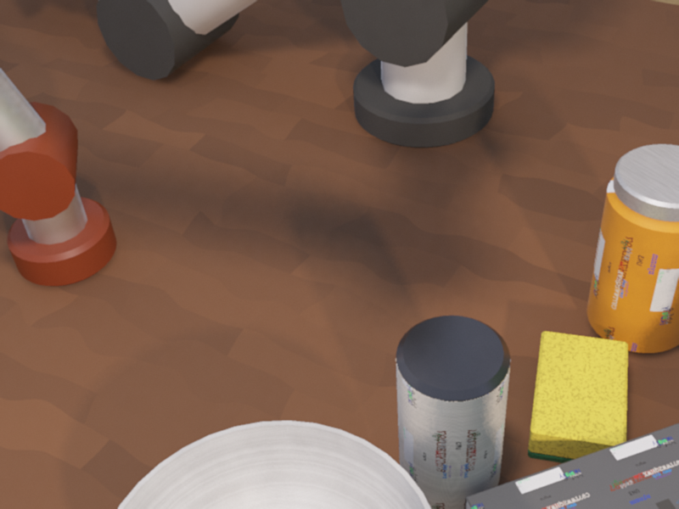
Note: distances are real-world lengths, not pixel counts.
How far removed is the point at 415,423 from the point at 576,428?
125mm

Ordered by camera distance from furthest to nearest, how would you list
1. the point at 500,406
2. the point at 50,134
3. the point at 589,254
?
the point at 589,254 > the point at 50,134 > the point at 500,406

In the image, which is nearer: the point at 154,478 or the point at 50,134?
the point at 154,478

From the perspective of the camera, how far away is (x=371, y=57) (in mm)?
1016

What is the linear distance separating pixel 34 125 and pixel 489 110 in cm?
43.5

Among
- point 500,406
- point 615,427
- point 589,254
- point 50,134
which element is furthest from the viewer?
point 589,254

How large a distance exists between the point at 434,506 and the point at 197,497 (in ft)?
0.492

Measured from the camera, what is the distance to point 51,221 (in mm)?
735

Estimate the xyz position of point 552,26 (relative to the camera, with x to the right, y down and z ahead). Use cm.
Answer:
(24.9, -26.6, 104.1)

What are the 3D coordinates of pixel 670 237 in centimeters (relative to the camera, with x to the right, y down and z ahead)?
(21.6, -1.1, 58.2)

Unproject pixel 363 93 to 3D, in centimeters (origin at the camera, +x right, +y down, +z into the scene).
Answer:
(2.4, -16.1, 89.4)

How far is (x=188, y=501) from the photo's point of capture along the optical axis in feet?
1.798

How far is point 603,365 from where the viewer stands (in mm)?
619

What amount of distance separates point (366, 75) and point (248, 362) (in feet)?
1.212

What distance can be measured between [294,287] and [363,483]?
9.17 inches

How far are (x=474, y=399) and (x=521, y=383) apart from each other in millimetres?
166

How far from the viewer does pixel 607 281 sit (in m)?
0.637

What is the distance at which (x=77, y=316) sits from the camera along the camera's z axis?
2.405 ft

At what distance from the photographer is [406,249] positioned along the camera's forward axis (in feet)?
2.518

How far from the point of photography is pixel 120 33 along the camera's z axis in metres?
0.980

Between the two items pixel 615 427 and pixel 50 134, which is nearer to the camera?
pixel 615 427

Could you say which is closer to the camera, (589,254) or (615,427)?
(615,427)

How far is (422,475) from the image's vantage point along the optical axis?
0.553 meters
